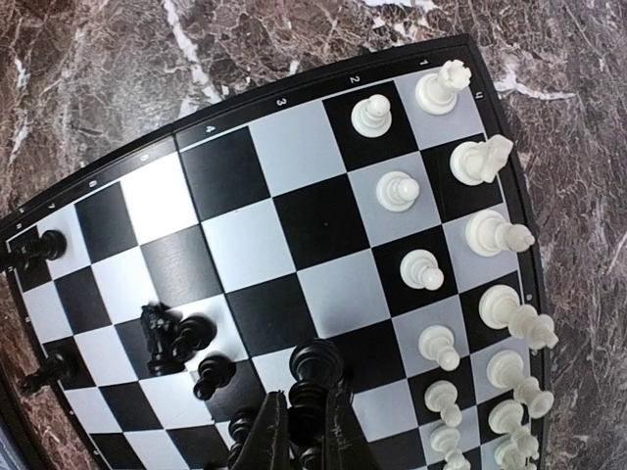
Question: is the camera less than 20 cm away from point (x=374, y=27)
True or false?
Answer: True

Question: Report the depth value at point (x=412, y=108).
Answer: Roughly 12.7 cm

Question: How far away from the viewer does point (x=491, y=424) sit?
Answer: Roughly 13.5 cm

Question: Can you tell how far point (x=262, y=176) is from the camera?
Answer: Roughly 13.3 cm

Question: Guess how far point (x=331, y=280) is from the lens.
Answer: Roughly 13.6 cm

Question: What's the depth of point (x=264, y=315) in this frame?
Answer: Roughly 13.9 cm

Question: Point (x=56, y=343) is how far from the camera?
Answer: Roughly 14.8 cm

